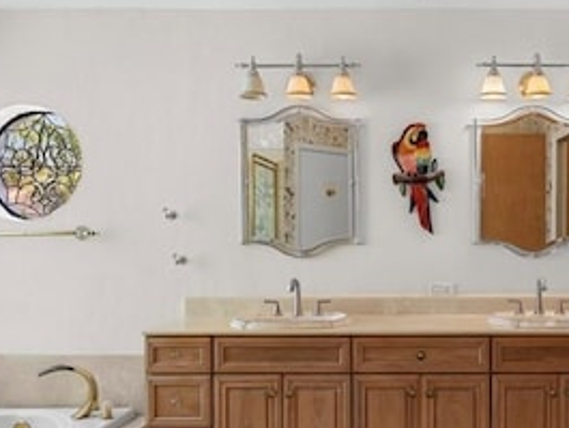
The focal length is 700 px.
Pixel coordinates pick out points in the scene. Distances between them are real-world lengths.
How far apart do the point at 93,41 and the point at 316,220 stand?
5.39ft

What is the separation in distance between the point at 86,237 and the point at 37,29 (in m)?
1.23

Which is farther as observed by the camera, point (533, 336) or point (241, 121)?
point (241, 121)

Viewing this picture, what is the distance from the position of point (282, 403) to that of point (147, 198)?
1.51 metres

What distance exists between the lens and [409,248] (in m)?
3.98

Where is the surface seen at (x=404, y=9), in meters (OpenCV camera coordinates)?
(0.70, -1.18, 4.00)

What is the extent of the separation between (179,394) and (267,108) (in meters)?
1.68

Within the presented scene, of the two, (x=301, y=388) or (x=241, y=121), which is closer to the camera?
(x=301, y=388)

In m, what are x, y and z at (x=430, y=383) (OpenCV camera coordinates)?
(0.72, 0.84, 3.33)

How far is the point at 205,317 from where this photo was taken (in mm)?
4168

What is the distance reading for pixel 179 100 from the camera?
425cm

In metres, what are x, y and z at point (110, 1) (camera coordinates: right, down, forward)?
(-0.94, -1.20, 4.24)

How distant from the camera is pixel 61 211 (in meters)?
4.35

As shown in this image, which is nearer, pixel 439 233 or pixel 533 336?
pixel 533 336

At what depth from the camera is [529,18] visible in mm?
3879

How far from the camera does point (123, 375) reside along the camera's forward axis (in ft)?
14.0

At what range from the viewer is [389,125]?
158 inches

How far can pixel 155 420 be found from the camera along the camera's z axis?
11.6ft

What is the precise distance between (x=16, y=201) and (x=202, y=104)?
122 centimetres

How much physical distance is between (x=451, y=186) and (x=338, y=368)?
128 centimetres

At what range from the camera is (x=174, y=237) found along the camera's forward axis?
13.9 feet
